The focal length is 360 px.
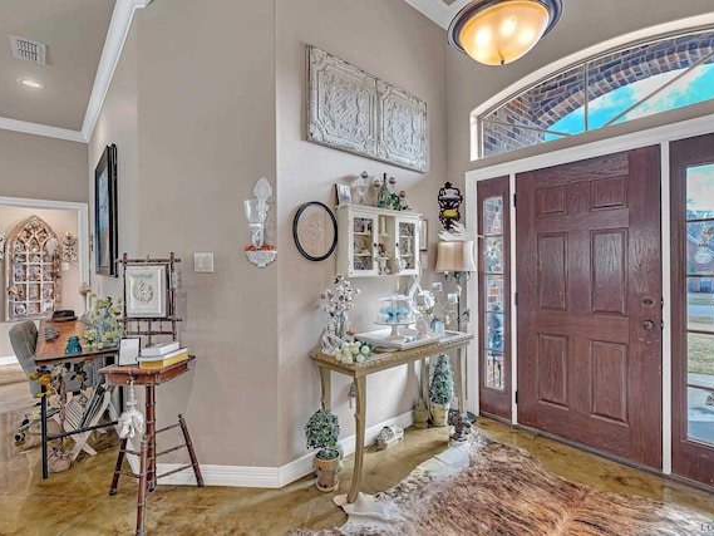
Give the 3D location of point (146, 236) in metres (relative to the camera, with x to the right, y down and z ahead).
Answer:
(-1.34, -0.20, 2.32)

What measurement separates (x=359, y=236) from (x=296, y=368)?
3.29ft

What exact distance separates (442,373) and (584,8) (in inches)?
117

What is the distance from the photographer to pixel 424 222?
10.6 feet

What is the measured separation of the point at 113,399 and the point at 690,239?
4388 millimetres

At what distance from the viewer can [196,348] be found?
2281 mm

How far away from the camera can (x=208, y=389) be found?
2.28 meters

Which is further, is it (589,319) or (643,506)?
(589,319)

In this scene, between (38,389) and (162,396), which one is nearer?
(162,396)

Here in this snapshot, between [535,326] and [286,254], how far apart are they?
80.7 inches

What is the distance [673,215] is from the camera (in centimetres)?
226

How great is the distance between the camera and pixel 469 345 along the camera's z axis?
3.27 meters

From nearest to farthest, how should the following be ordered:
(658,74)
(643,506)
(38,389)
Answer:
(643,506) < (658,74) < (38,389)

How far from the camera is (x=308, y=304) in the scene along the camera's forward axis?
7.85 feet

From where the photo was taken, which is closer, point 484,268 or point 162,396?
point 162,396

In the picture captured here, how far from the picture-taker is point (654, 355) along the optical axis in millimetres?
2350

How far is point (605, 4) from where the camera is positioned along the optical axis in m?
2.54

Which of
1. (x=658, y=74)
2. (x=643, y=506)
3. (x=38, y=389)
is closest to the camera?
(x=643, y=506)

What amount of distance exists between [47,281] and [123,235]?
3976 millimetres

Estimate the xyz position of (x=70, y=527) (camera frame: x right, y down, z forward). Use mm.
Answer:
(-1487, 1350, 1890)

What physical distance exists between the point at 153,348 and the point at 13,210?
513cm

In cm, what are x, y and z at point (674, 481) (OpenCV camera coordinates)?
(197, 133, 225)

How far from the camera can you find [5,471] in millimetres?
2448
